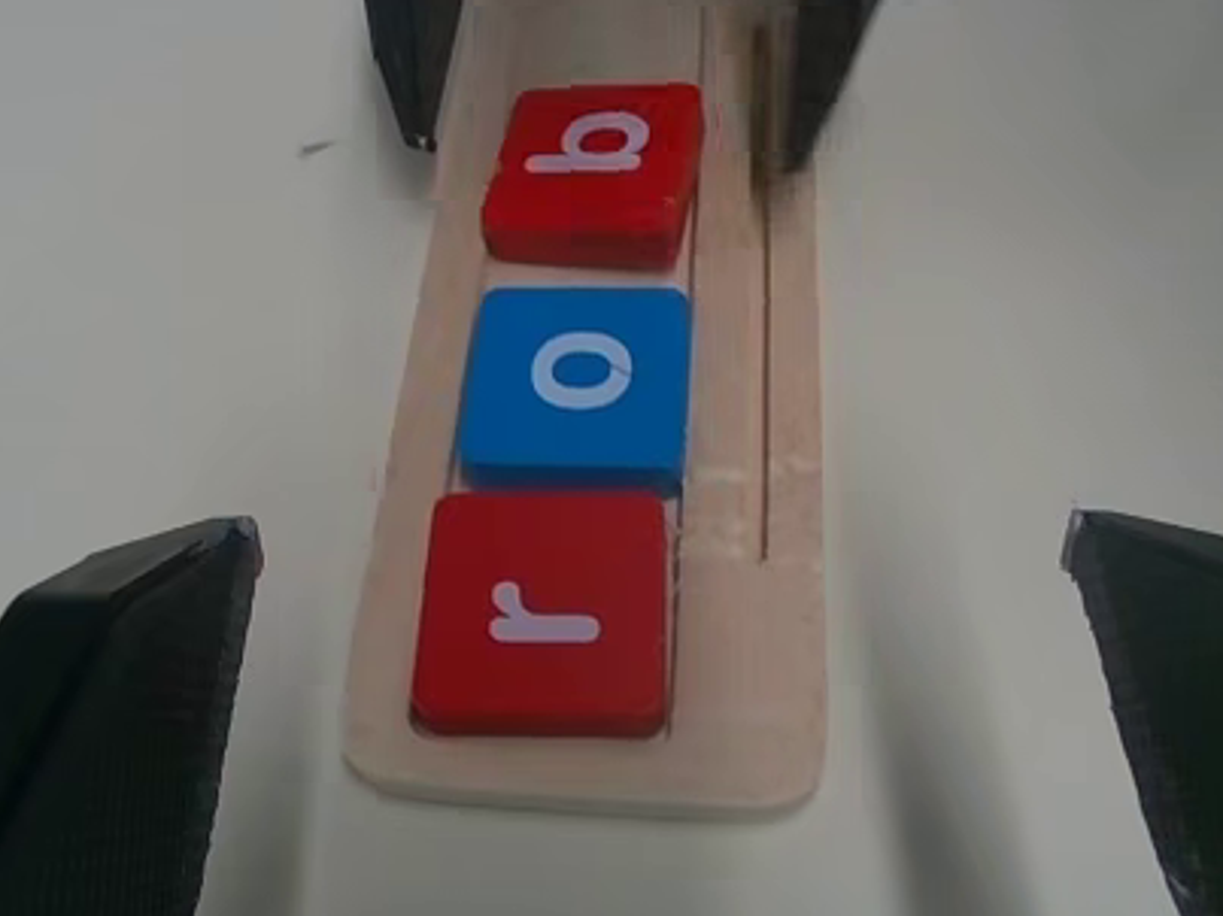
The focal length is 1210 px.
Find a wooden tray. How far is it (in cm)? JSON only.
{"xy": [575, 4], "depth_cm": 20.1}
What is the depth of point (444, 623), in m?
0.136
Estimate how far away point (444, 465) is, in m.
0.152
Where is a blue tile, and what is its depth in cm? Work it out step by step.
Position in the image: (581, 374)
Edges: (464, 383), (686, 391)
Size in pixels = sqrt((686 - 464)^2 + (391 - 383)^2) = 222 px
True size ≈ 2.8 cm
Depth = focal length * true size / size in pixels = 1210 * 2.8 / 222 = 15.3 cm
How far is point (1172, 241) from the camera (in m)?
0.170
